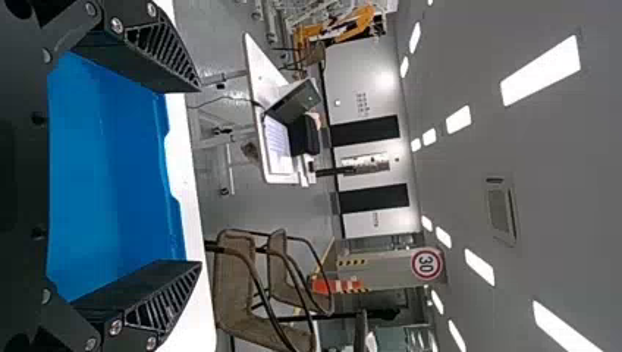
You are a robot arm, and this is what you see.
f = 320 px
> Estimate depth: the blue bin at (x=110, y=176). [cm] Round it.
About 40 cm from the camera.
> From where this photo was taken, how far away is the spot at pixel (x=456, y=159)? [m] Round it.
About 5.58 m.
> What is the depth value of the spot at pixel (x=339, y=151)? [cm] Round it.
888 cm from the camera.
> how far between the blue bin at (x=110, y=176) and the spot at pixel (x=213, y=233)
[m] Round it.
It comes to 1.93 m.
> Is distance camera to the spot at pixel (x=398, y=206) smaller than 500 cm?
nope
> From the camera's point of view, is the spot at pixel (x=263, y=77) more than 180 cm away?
nope
